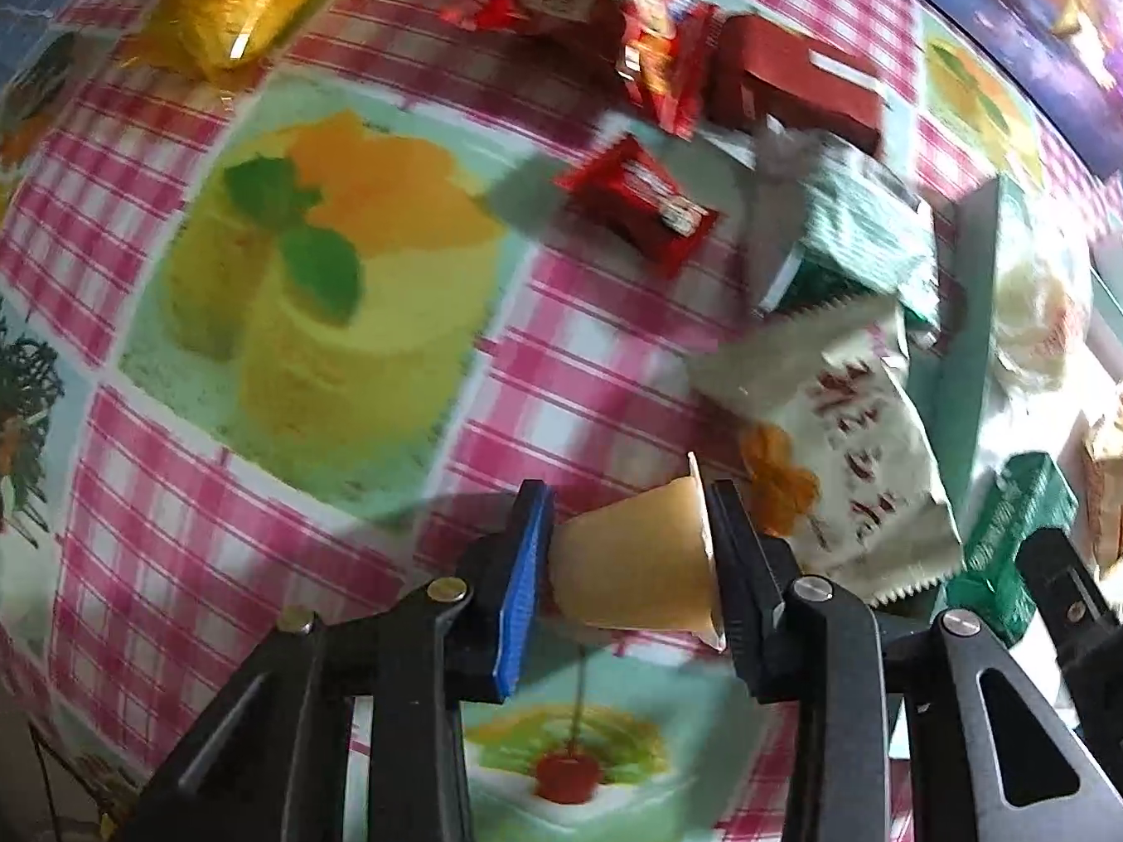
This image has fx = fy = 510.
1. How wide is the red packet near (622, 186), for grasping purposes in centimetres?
About 2.3 centimetres
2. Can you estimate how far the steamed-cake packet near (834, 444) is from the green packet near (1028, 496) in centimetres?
About 10.6 centimetres
